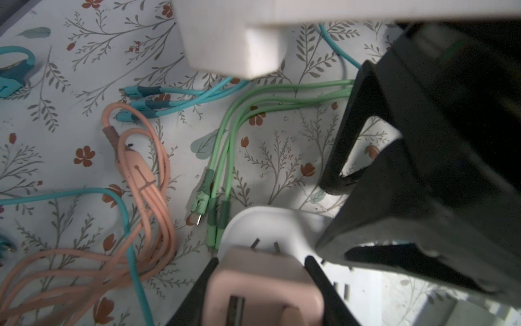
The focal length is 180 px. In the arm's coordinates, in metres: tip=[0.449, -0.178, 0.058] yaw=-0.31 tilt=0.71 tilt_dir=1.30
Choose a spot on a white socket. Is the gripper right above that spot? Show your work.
White socket: at (268, 225)
Where the gripper would land: (258, 268)
Error right in the picture ≈ 0.006 m
Error up in the picture ≈ 0.019 m
Picture right, in the arm's axes = (cos(yaw), sin(yaw)) = (cos(-0.31), sin(-0.31)) = (0.952, -0.305)
Picture up, in the arm's axes = (-sin(yaw), cos(yaw)) = (0.305, 0.952)
Move = error right × picture right + error up × picture up = 0.006 × (0.952, -0.305) + 0.019 × (0.305, 0.952) = (0.012, 0.016) m
New position = tip + move = (0.449, -0.178) + (0.012, 0.016) = (0.461, -0.162) m
Distance to move = √(0.012² + 0.016²) = 0.02000 m
Lined up (within 0.02 m)? 0.02000 ≥ 0.02, so no
